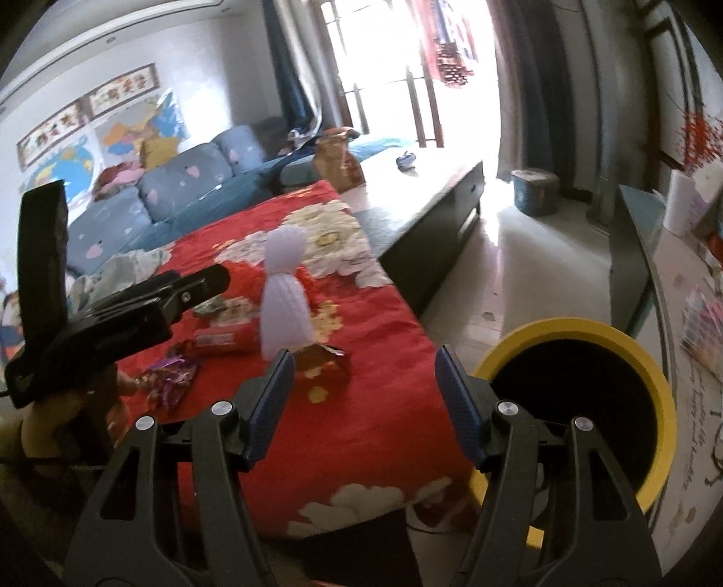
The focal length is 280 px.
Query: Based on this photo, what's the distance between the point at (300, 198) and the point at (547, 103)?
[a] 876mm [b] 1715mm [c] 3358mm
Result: b
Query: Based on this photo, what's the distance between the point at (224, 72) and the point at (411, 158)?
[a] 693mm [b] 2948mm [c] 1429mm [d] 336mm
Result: b
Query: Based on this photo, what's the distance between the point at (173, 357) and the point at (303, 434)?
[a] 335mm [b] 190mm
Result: b
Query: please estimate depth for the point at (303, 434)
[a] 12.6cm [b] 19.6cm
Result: b
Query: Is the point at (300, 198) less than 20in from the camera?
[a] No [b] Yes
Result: a
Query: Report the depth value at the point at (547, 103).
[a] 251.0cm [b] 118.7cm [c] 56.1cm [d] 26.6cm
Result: b
